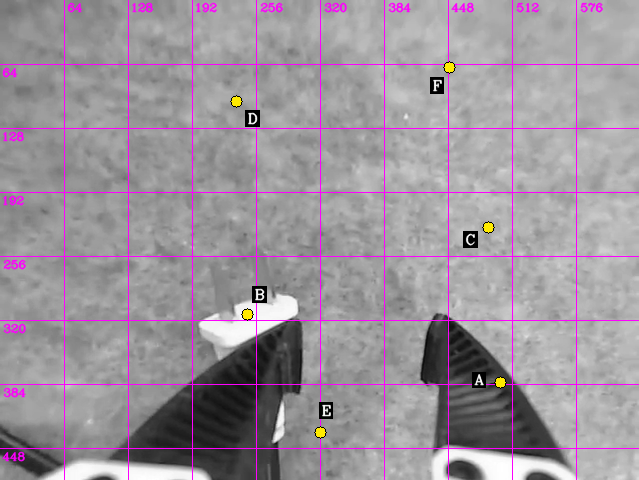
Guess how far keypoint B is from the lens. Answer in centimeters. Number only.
11.8
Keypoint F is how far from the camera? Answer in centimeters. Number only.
12.2
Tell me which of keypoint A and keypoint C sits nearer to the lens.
keypoint A
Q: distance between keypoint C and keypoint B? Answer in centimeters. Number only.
7.2
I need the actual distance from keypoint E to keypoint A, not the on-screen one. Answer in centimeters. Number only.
5.8
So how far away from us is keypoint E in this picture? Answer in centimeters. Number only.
13.0
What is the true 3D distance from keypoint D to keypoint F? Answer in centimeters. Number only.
5.8
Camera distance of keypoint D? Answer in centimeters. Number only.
11.4
